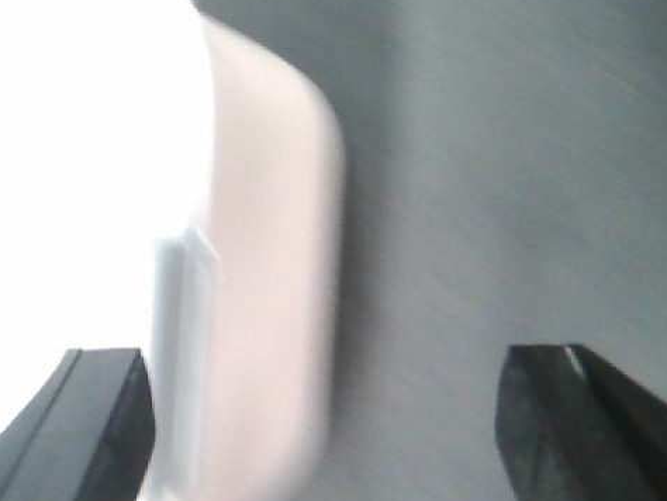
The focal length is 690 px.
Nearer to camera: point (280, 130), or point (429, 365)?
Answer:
Of point (280, 130) and point (429, 365), nearest the camera position is point (280, 130).
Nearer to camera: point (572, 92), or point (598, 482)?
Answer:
Of point (572, 92) and point (598, 482), nearest the camera position is point (598, 482).
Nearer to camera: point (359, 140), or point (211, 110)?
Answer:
Of point (359, 140) and point (211, 110), nearest the camera position is point (211, 110).
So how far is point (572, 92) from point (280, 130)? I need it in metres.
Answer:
The direct distance between point (572, 92) and point (280, 130) works out to 0.104 m.
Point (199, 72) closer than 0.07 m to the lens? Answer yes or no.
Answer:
No
